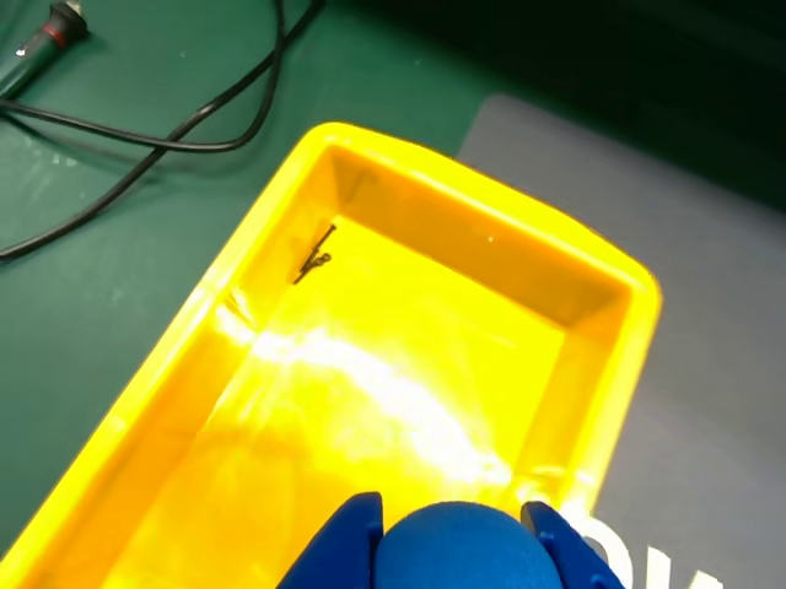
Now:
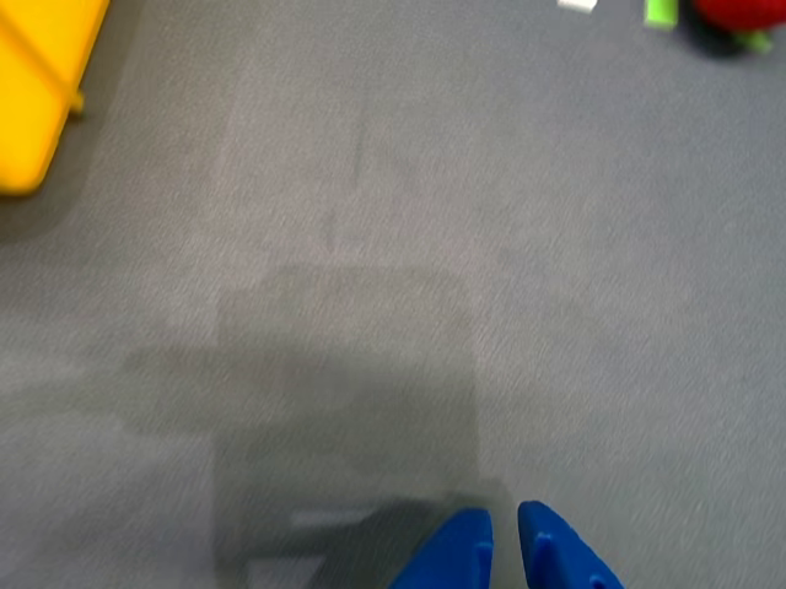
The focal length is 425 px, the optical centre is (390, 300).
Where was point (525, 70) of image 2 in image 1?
out of view
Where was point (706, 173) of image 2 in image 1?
out of view
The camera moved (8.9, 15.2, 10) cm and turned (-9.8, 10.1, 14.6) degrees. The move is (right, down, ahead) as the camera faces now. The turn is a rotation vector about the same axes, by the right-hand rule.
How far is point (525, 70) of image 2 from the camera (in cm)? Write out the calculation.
Match in image 1: out of view, so can't triangulate
Depth by eye ~ 10.3 cm
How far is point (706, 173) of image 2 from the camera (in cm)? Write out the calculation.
Match in image 1: out of view, so can't triangulate
Depth by eye ~ 10.4 cm
